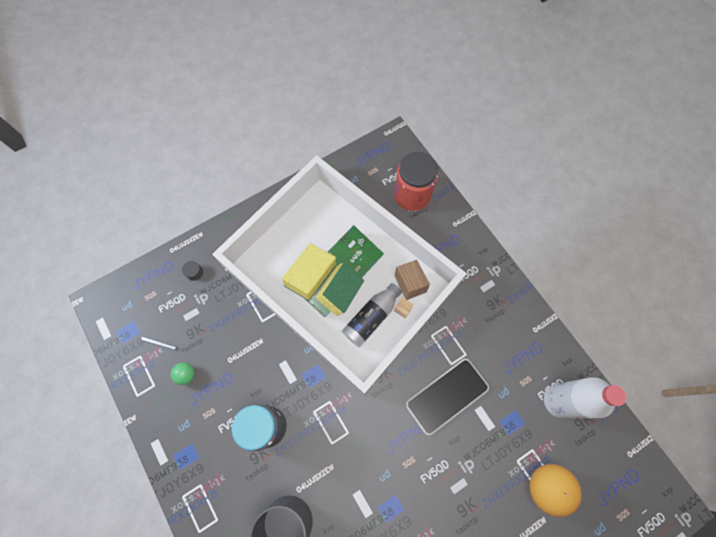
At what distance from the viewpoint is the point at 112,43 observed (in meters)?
2.265

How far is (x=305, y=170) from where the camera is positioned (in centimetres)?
95.9

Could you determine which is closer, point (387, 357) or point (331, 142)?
point (387, 357)

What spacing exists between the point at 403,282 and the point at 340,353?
19.0 centimetres

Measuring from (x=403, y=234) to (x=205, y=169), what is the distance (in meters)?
1.399

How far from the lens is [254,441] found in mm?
741

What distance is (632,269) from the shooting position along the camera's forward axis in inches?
73.75

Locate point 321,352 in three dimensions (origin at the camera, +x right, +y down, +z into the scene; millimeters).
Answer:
(-67, 154, 837)

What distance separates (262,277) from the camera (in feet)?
3.148

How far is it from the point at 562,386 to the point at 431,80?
1761 mm

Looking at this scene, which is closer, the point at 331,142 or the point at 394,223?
the point at 394,223

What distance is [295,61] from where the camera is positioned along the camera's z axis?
222.4 centimetres

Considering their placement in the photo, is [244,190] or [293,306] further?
[244,190]

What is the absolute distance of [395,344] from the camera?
0.913 metres

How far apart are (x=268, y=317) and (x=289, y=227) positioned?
202 millimetres

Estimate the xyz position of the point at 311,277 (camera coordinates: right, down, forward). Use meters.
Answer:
(-0.087, 0.016, 0.859)

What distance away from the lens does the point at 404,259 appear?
3.185 ft
